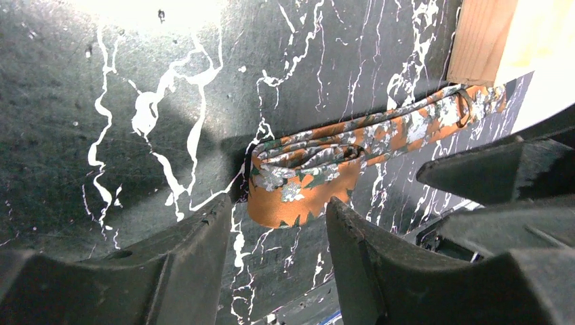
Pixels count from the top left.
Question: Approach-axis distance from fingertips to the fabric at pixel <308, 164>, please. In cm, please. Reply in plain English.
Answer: For the fingertips to be even with the fabric at pixel <308, 164>, the arm must advance 3.4 centimetres.

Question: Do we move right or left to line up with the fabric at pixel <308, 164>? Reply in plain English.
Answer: The lateral correction needed for the fabric at pixel <308, 164> is to the right.

